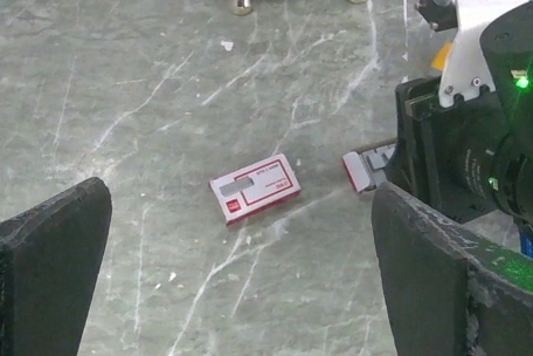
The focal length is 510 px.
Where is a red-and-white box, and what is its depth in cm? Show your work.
Position in the image: (260, 185)
Endpoints: (219, 203), (292, 172)
Size in pixels = sqrt((292 - 219)**2 + (203 - 172)**2) = 79 px
True size ~ 6.7 cm
Distance = focal length * true size / size in pixels = 510 * 6.7 / 79 = 43.3 cm
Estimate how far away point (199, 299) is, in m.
0.394
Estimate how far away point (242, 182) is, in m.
0.421
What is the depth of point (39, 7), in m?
0.486
